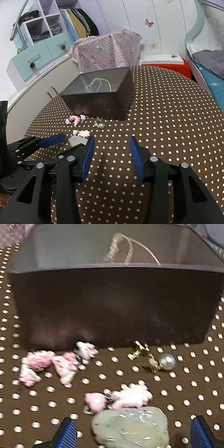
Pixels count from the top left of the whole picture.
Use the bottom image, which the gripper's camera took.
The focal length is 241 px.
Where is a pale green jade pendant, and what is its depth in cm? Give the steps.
Location: (132, 431)
Edges: (91, 428), (168, 432)
Span in the image = sqrt((168 - 91)**2 + (432 - 428)**2) = 77 px
Physical span ~ 4.3 cm
Distance from the camera = focal length * physical span / span in the image = 241 * 4.3 / 77 = 13.5 cm
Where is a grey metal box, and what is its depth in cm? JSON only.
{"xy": [116, 307], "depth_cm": 15.0}
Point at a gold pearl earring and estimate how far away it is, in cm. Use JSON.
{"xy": [153, 363], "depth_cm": 16.2}
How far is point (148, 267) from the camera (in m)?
0.132
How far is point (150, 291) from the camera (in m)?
0.145
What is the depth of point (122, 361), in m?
0.170
